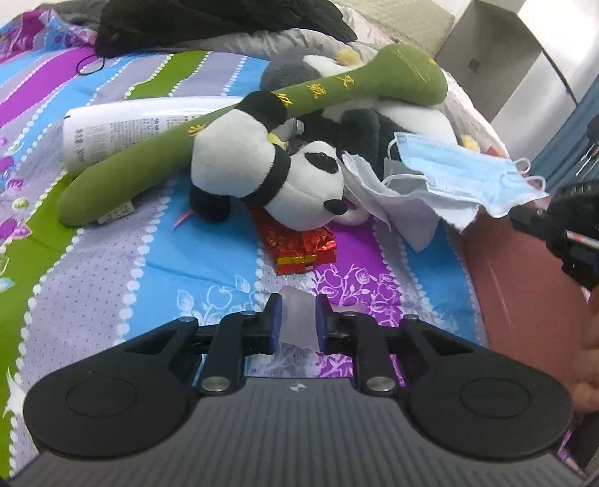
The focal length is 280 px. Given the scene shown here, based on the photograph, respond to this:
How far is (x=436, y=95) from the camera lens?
0.923ft

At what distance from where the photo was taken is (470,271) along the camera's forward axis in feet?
0.973

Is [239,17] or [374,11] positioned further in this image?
[374,11]

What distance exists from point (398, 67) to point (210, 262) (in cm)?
28.1

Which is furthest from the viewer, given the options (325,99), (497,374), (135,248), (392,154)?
(392,154)

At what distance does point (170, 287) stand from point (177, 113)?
0.444 feet

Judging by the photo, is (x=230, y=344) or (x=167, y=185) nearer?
(x=230, y=344)

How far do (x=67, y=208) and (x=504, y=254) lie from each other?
1.342 feet

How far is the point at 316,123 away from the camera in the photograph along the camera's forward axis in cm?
28.1

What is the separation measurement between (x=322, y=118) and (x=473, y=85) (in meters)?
2.109

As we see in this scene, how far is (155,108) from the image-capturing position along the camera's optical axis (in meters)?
0.187

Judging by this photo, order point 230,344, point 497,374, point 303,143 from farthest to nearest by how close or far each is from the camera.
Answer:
point 303,143 > point 230,344 > point 497,374

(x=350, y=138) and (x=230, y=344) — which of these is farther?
(x=350, y=138)

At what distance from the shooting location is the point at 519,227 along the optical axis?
184 mm

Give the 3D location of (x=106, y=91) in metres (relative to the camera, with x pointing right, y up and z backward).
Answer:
(-0.224, 0.167, -0.237)

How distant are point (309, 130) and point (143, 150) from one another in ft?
0.585

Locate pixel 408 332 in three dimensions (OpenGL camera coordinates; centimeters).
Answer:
(3.8, -3.3, -8.7)

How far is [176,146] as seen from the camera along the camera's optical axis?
0.585 feet

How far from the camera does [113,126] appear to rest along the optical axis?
0.546ft

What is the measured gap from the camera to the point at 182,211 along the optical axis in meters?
0.195

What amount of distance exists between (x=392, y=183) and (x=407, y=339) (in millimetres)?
175

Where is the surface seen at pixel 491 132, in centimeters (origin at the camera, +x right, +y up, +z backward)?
(79.5, 42.7, -90.2)

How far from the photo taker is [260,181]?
169 mm
